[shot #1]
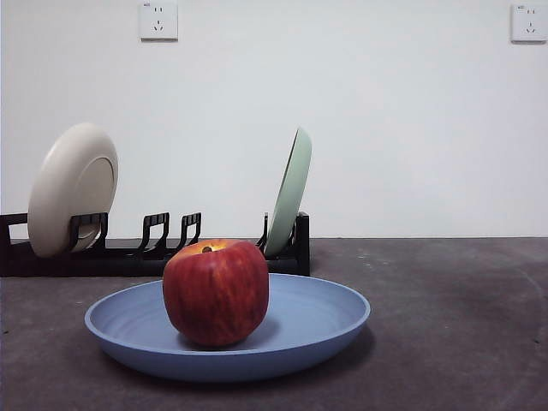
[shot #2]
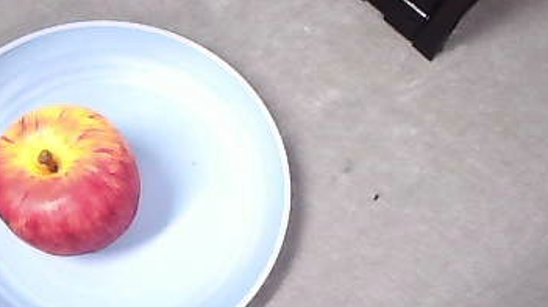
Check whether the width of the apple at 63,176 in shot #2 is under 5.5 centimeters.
no

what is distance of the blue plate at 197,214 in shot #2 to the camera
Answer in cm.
40.5 centimeters

